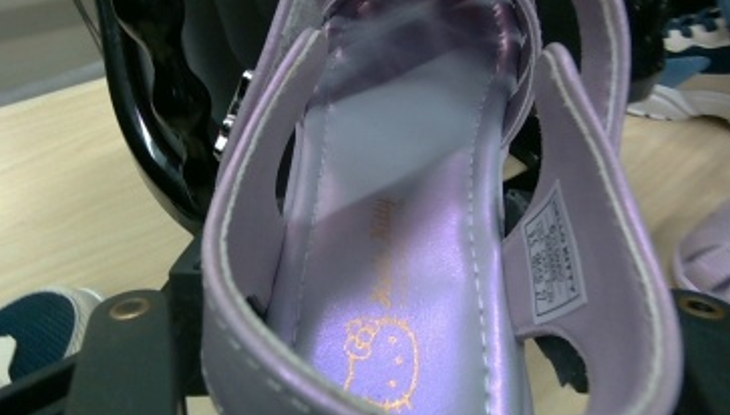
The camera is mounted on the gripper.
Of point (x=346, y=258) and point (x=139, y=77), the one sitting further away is point (x=139, y=77).
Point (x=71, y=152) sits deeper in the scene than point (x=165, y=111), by 213 mm.
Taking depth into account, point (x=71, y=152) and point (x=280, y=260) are 334 mm apart.
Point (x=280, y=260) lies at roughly 87 mm from the camera.
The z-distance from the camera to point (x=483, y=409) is 72 mm.
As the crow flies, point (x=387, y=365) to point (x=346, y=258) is 22 mm.
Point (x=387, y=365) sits 75 mm from the camera.
